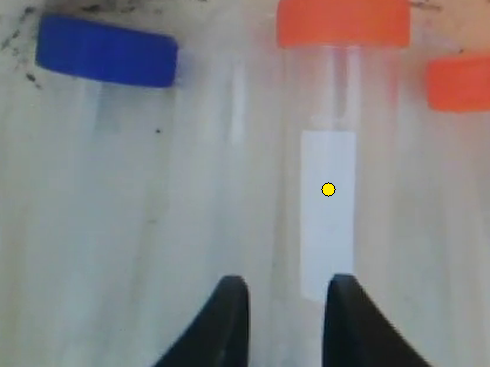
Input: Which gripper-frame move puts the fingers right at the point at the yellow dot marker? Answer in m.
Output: Right 0.012 m, up 0.006 m, forward 0.052 m.
